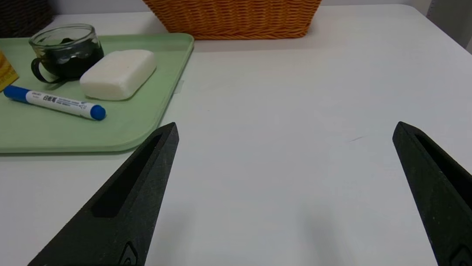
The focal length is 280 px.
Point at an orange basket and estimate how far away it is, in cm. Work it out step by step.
Position in the image: (232, 11)
Edge pixels: (153, 12), (315, 12)
Apparent span = 315 - 153 = 162 px
Real span ~ 24.4 cm
Depth = focal length * real span / apparent span = 280 * 24.4 / 162 = 42.2 cm
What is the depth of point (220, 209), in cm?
21.9
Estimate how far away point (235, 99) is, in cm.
33.1
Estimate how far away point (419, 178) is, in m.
0.098
